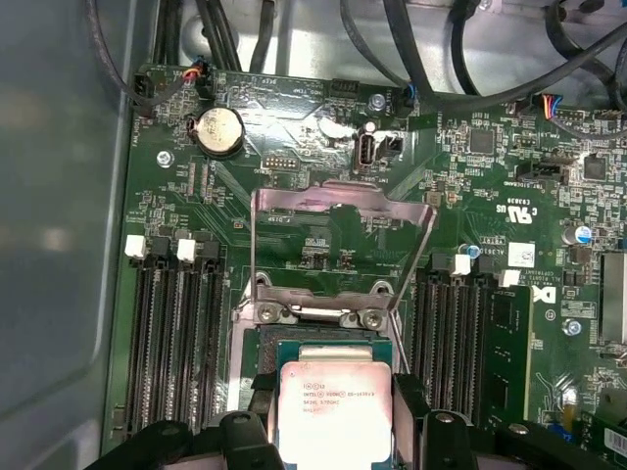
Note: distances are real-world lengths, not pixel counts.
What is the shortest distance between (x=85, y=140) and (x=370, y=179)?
118 mm

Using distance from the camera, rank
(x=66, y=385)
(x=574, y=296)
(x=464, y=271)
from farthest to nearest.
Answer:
(x=574, y=296) → (x=464, y=271) → (x=66, y=385)

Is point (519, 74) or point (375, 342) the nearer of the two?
point (375, 342)

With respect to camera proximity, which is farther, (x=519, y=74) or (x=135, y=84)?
(x=519, y=74)

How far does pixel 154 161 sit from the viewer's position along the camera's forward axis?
17.5 cm

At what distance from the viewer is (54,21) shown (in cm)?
11.7

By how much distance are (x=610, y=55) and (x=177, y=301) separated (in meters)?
0.241

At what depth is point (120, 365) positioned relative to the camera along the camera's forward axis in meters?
0.168

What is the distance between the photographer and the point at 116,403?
16.7 cm

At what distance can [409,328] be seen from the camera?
17.8cm

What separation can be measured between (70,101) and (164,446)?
113 millimetres

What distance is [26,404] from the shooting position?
0.120 metres

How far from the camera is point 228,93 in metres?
0.178

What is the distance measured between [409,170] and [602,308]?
0.378 feet

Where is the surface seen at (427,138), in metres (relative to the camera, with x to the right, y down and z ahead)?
(0.054, -0.048, 0.184)

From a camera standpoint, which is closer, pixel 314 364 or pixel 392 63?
pixel 314 364

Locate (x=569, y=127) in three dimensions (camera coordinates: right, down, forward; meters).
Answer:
(0.115, -0.050, 0.172)

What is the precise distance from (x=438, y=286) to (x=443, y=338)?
24 mm

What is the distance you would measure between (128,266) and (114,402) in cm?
6.1

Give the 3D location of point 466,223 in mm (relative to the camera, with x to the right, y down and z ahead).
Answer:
(73, -8, 183)

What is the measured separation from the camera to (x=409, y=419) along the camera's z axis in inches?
4.66

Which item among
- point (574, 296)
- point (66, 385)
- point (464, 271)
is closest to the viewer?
point (66, 385)

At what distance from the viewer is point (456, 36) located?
0.193m
